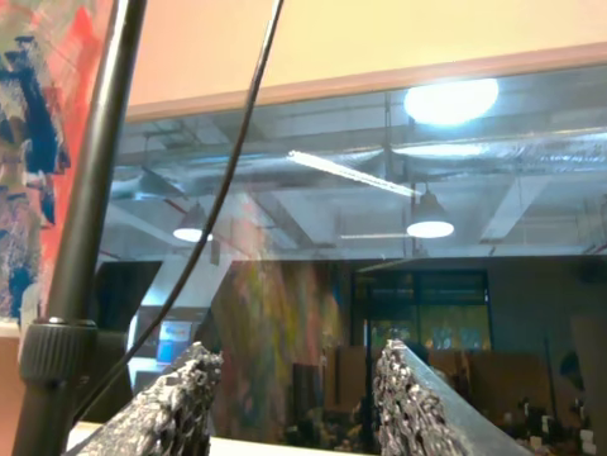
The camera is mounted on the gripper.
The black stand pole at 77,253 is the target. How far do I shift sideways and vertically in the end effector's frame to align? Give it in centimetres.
Left by 10.4 cm, down by 2.4 cm.
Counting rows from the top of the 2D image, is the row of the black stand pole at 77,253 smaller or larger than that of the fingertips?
Smaller.
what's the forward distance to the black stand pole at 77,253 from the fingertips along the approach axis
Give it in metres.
0.104 m.
